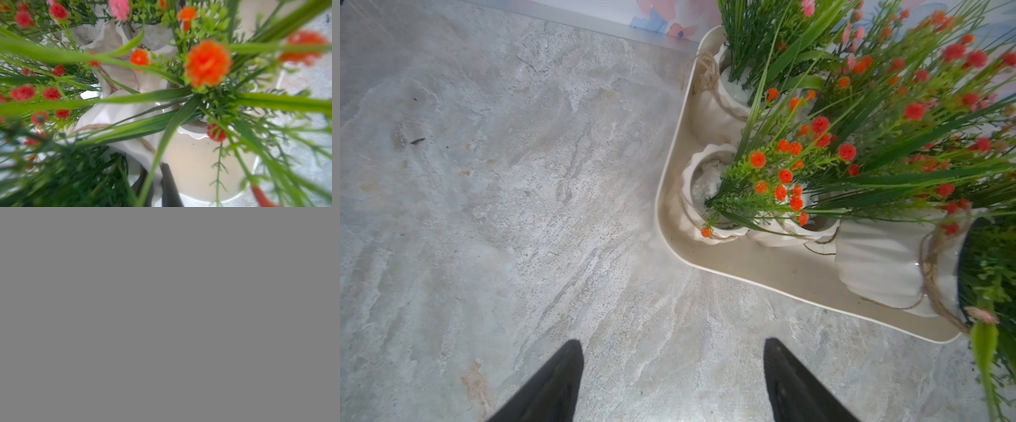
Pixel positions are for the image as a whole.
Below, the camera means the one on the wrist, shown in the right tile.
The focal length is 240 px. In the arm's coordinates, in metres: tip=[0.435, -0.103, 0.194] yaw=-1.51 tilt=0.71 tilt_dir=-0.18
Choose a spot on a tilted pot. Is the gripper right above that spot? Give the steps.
Tilted pot: pixel (881, 264)
Going straight down, the gripper lands at: (642, 297)
Offset right in the image ≈ 0.189 m
Offset up in the image ≈ 0.033 m
Image right, in the arm's axes = (cos(yaw), sin(yaw)) = (cos(-1.51), sin(-1.51)) = (0.061, -0.998)
Image up, in the arm's axes = (-sin(yaw), cos(yaw)) = (0.998, 0.061)
Move = offset right × image right + offset up × image up = 0.189 × (0.061, -0.998) + 0.033 × (0.998, 0.061) = (0.044, -0.187) m
Target = tip + move = (0.435, -0.103) + (0.044, -0.187) = (0.479, -0.290) m
Length of the move = √(0.044² + (-0.187)²) = 0.192 m
Lined up (within 0.02 m)? 0.192 ≥ 0.02, so no
